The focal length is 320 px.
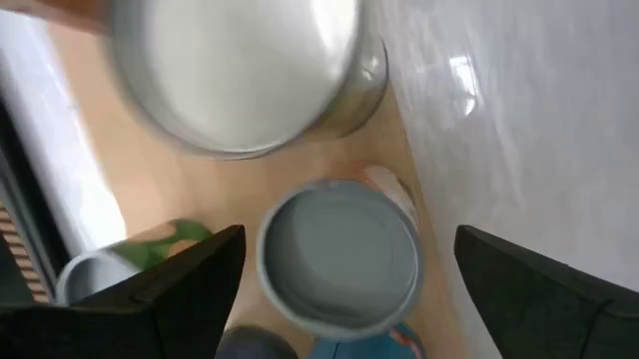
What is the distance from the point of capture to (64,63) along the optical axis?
203 millimetres

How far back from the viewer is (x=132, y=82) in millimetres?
88

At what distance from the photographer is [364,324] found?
0.13m

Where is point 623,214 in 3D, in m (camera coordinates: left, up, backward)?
(-0.172, -0.019, -0.183)

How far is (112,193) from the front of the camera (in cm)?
21.3

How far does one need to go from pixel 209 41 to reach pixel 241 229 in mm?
56

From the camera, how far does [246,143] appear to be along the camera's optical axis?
3.30 inches

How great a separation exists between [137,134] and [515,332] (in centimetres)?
21.3

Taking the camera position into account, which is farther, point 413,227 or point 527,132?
point 527,132

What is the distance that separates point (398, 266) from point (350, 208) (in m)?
0.03

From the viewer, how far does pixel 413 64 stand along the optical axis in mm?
195

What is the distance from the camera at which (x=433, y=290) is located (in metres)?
0.17

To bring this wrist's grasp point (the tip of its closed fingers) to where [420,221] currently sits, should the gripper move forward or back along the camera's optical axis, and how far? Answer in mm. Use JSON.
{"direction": "forward", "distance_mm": 57}

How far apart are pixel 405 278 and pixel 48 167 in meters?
0.32

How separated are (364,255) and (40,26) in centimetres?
31.4

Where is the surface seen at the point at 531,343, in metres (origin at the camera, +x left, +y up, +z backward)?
(-0.048, -0.037, -0.073)

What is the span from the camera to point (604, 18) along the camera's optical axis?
168 millimetres

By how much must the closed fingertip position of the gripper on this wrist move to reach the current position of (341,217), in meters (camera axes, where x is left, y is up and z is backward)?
(0.003, 0.005, -0.015)

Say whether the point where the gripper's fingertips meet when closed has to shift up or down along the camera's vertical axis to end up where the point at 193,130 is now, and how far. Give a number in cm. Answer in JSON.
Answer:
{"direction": "up", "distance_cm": 3.3}

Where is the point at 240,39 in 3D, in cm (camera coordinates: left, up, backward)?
(2.0, 3.5, -7.9)

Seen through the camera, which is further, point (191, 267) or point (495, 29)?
point (495, 29)

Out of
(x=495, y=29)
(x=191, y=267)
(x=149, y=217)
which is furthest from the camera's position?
(x=149, y=217)

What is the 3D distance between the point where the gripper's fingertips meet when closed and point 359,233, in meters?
0.02

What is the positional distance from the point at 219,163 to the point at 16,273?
263 mm

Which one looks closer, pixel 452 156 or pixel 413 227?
pixel 413 227

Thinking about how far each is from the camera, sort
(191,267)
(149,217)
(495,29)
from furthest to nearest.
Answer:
(149,217) > (495,29) > (191,267)

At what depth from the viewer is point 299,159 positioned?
177 millimetres
